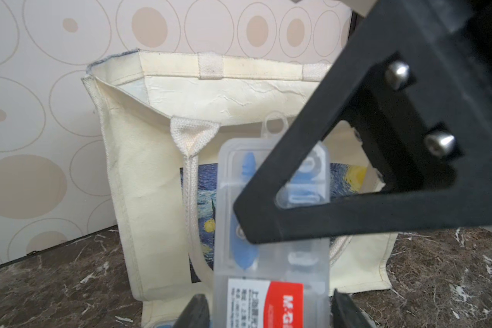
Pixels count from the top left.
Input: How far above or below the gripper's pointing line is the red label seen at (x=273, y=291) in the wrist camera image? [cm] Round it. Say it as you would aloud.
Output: up one centimetre
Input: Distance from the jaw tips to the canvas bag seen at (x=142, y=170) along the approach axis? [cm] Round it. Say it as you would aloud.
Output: fifteen centimetres
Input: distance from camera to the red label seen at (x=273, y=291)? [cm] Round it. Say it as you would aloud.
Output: nine centimetres
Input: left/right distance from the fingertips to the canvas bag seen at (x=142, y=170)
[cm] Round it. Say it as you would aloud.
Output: left twelve centimetres
